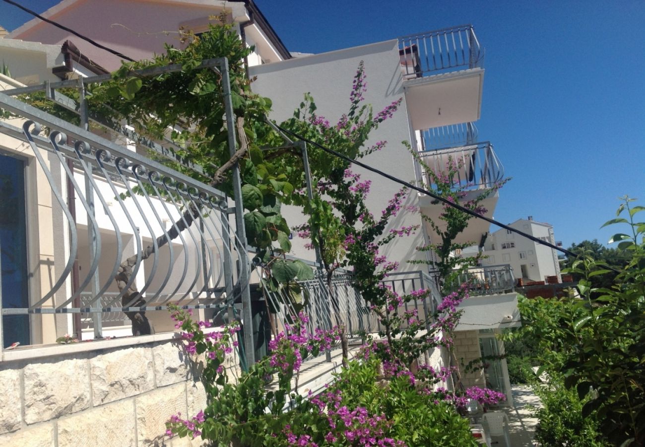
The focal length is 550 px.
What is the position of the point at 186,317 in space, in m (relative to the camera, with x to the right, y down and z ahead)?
(-0.61, 0.42, 2.44)

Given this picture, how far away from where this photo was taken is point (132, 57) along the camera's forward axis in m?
13.0

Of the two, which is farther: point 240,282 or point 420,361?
point 420,361

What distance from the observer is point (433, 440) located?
3371 millimetres

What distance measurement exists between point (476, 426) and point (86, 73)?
8.83m

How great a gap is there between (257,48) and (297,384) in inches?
465

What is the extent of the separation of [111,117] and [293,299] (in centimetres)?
194

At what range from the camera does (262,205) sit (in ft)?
11.7

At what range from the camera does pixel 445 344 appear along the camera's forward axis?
7273mm

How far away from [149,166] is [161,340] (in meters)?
0.75

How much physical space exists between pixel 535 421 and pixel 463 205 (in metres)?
6.56

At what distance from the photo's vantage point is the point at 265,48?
13.9 m

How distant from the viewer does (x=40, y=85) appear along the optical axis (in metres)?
3.63

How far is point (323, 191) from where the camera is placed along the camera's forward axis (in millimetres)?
7316

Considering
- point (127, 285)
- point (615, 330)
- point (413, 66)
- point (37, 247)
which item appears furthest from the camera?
point (413, 66)

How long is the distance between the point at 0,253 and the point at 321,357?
4360 mm

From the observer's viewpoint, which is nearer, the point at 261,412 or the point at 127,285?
the point at 127,285

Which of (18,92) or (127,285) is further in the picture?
(18,92)

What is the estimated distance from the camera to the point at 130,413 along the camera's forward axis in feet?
6.57

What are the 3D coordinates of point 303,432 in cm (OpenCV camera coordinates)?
(-9, 104, 272)

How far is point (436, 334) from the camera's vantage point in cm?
732

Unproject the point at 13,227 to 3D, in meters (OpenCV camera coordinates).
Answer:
(-3.21, 0.04, 5.69)

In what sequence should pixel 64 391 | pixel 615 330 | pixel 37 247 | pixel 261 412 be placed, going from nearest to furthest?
1. pixel 64 391
2. pixel 261 412
3. pixel 615 330
4. pixel 37 247
